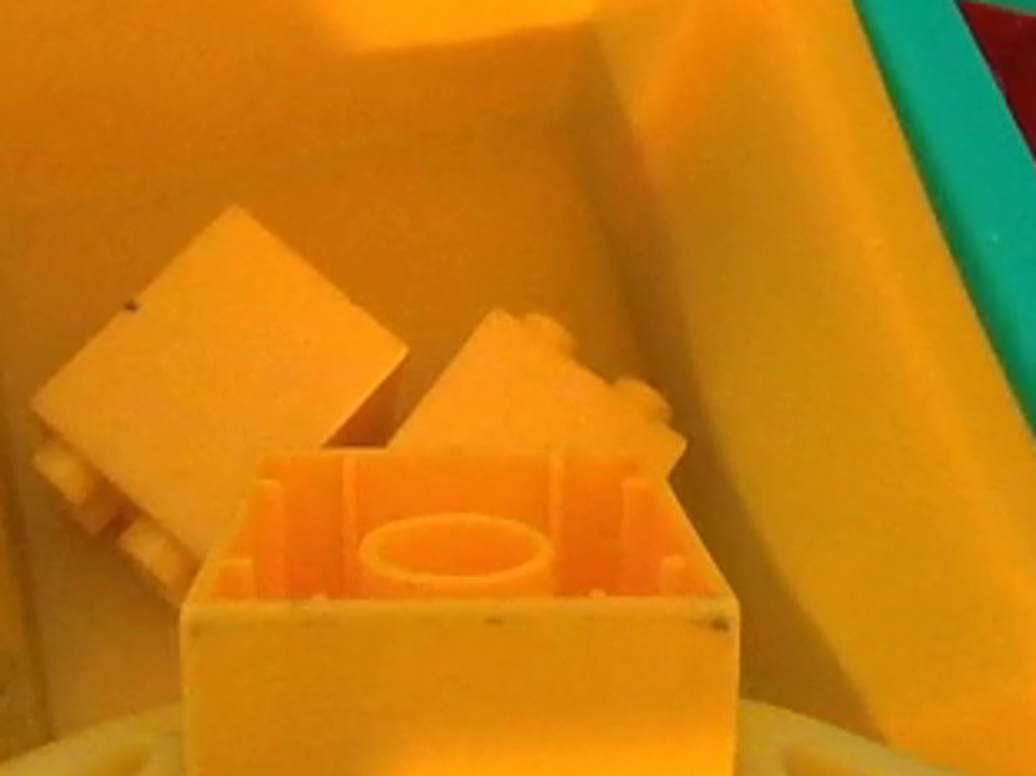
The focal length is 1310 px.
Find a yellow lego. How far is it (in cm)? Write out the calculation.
Pixel: (241, 358)
Edges: (88, 531), (337, 291)
Apparent size = √((337 − 88)² + (531 − 291)²) = 346 px
Real size ≈ 4.5 cm
Distance = focal length × real size ÷ apparent size = 1310 × 4.5 ÷ 346 = 17.0 cm
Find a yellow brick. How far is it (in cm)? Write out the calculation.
Pixel: (461, 664)
Edges: (188, 767), (731, 767)
Apparent size = 731 − 188 = 543 px
Real size ≈ 2.8 cm
Distance = focal length × real size ÷ apparent size = 1310 × 2.8 ÷ 543 = 6.8 cm
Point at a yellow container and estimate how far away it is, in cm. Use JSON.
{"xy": [498, 24], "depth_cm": 19.2}
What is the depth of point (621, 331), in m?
0.21
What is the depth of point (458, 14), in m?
0.19
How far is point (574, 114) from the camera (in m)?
0.21
